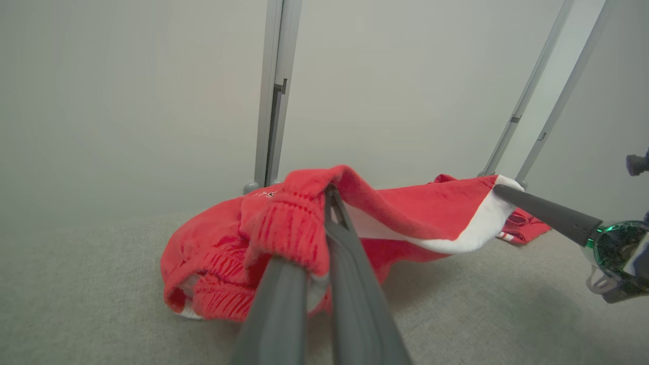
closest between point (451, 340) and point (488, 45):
point (451, 340)
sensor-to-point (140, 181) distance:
0.519 metres
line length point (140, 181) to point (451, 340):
0.599 metres
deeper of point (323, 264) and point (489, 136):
point (489, 136)
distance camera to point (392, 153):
0.838 metres
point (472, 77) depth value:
0.836 metres
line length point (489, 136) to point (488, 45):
0.404 metres
